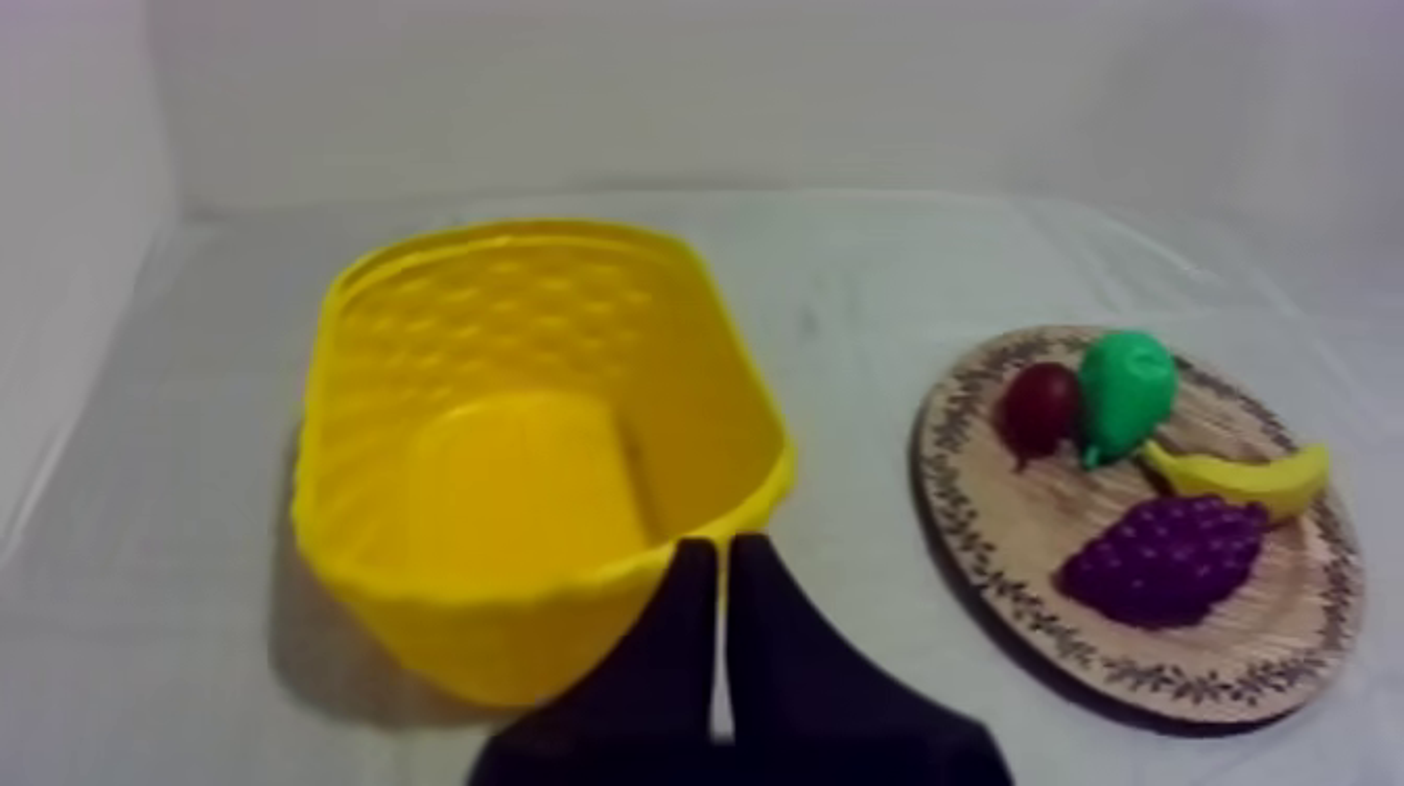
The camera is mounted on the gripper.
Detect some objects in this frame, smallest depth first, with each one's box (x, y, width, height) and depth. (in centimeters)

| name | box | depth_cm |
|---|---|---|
| purple toy grapes | [1055, 495, 213, 134] | 35.8 |
| round wooden plate | [913, 326, 449, 399] | 35.9 |
| yellow toy banana | [1145, 441, 184, 82] | 40.6 |
| green toy fruit | [1078, 332, 100, 138] | 45.2 |
| dark red toy fruit | [999, 362, 81, 106] | 45.4 |
| yellow plastic basket | [295, 222, 499, 485] | 45.5 |

